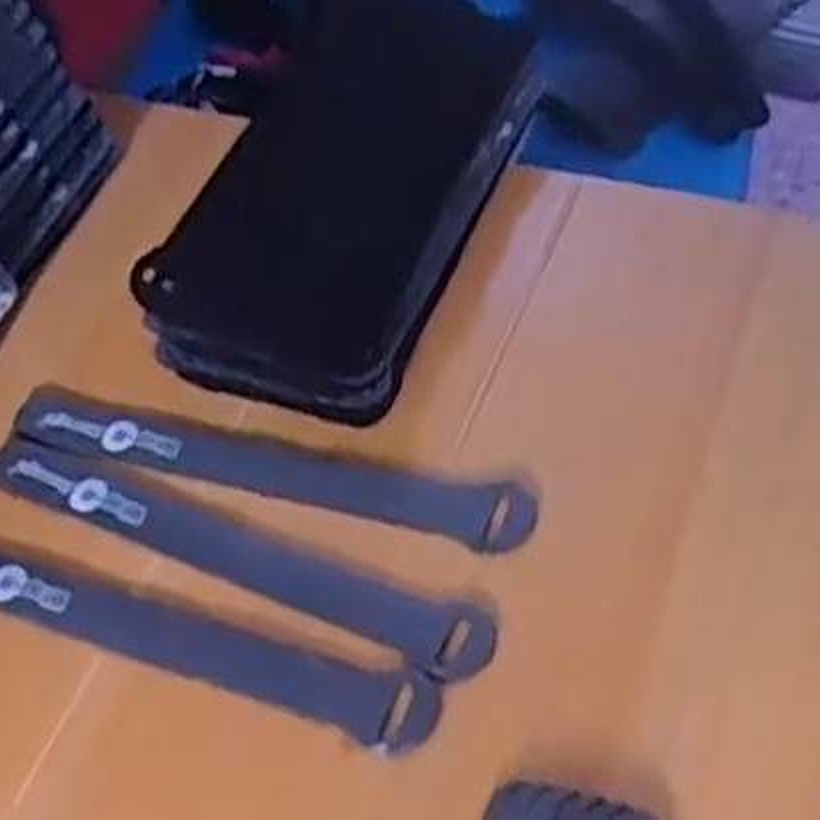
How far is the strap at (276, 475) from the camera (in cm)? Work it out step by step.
Edges: (15, 417), (534, 523)
Real span ≈ 19.0 cm
Span in pixels = √((534 - 15)² + (523 - 417)²) = 530 px
Focal length ≈ 1210 px
Depth = focal length · real span / span in pixels = 1210 · 19.0 / 530 = 43.4 cm
